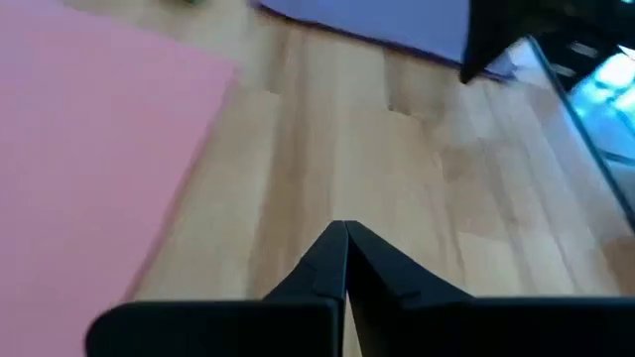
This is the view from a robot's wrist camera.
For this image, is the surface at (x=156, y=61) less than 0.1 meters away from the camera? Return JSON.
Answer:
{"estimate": false}
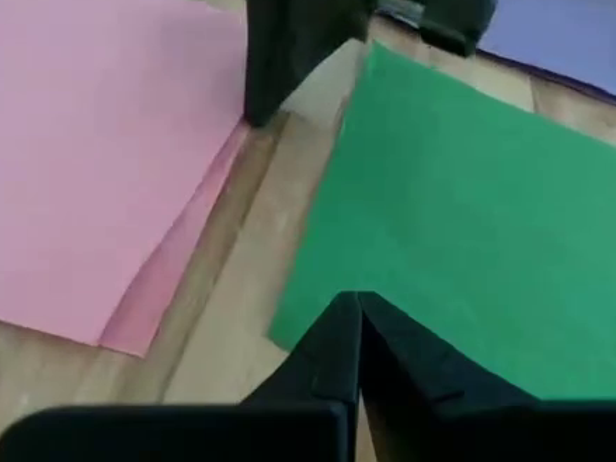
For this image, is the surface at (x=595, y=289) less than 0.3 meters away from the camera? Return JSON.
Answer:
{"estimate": true}
